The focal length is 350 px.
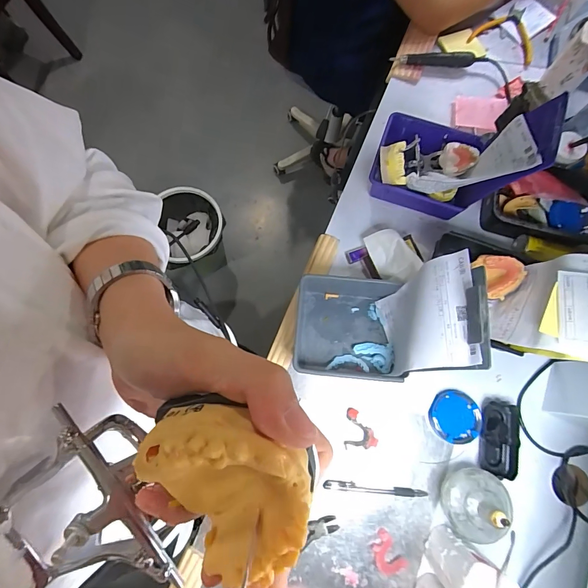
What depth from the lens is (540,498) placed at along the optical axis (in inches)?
21.69

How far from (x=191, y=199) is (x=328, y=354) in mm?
915

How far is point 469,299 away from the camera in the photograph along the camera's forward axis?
42.9cm

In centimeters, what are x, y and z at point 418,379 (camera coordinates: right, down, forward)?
(20.6, 14.1, 58.2)

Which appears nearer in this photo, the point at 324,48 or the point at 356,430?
the point at 356,430

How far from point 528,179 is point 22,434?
713 mm

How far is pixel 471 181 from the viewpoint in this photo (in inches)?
21.77

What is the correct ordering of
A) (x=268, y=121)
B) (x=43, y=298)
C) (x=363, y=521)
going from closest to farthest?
(x=43, y=298)
(x=363, y=521)
(x=268, y=121)

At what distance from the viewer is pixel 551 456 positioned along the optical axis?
0.56 metres

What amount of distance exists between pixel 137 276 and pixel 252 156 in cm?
196.9

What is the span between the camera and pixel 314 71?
3.596 ft

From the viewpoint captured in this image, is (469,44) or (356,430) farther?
(469,44)

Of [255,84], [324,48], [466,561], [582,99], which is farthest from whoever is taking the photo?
[255,84]

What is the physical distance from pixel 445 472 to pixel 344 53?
110.1cm

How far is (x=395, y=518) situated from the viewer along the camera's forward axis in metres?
0.54

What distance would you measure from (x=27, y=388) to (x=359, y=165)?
659 millimetres

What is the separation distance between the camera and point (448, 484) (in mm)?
516

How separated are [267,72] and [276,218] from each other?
0.60 metres

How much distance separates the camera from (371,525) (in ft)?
1.75

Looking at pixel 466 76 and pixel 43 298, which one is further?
pixel 466 76

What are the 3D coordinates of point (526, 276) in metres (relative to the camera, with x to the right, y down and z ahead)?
(0.366, -0.028, 0.557)

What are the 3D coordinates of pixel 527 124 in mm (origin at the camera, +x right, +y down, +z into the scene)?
(353, -257, 532)

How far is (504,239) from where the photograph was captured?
0.65m
